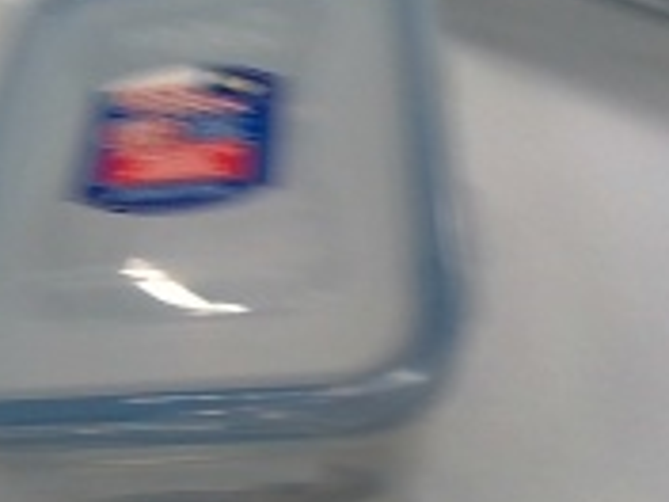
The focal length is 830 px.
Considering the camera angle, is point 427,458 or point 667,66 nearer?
point 427,458

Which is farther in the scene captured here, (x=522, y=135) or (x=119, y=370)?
(x=522, y=135)

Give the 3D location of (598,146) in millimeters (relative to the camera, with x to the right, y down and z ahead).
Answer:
(66, -26, 213)

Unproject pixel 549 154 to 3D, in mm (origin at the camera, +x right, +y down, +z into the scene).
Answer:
(54, -24, 213)

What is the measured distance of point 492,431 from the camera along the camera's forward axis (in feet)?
0.545

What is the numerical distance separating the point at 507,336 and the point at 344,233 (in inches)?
2.36

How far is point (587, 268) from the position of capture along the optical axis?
0.190m

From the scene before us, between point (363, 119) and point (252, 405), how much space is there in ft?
0.194

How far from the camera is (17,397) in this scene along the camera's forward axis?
0.124m

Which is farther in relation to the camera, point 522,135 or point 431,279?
point 522,135

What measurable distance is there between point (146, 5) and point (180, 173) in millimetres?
54

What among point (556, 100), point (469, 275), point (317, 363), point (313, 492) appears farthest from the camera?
point (556, 100)

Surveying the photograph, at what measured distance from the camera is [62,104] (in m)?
0.163

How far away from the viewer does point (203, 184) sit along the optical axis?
146mm

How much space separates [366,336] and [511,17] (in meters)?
0.158

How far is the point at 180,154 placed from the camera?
0.494ft

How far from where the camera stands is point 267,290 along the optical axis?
131mm

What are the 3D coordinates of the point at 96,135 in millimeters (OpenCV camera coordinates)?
(-46, -22, 157)

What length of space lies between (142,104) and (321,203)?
4.5cm

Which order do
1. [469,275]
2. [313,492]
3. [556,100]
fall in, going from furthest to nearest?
[556,100]
[469,275]
[313,492]

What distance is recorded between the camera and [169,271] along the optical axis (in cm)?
13.5

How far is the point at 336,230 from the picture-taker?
137 mm

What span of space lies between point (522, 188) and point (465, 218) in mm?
17
